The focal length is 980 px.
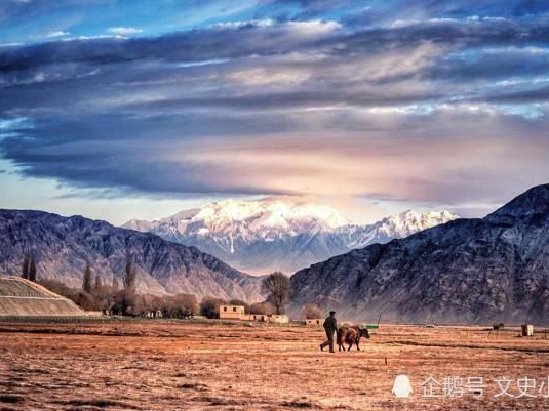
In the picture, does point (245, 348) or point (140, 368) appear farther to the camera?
point (245, 348)

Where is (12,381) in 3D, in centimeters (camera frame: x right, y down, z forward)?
(-714, 482, 2684)

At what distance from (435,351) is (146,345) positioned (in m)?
15.6

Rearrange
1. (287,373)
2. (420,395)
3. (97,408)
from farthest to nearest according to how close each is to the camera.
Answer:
(287,373), (420,395), (97,408)

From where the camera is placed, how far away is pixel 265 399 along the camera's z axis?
79.7 ft

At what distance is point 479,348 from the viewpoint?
57.6 metres

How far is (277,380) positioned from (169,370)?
191 inches

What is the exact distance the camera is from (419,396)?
2550 centimetres

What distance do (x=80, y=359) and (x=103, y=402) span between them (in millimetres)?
15842

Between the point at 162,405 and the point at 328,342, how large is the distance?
87.5 ft

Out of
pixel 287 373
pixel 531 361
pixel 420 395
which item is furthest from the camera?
pixel 531 361

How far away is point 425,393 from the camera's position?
26279 millimetres

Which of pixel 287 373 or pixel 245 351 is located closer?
pixel 287 373

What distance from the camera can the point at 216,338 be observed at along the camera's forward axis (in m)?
68.9

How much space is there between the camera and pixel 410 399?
81.0ft

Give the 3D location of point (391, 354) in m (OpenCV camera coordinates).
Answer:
(5.76, 7.32, 48.10)

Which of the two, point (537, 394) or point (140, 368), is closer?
point (537, 394)

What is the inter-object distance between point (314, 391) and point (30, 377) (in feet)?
27.3

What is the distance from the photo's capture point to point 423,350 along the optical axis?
54.4 meters

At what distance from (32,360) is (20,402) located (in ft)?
48.5

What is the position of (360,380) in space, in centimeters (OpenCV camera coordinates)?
(267, 543, 3027)

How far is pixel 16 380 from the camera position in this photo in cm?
2723

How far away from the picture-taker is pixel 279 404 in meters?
23.2
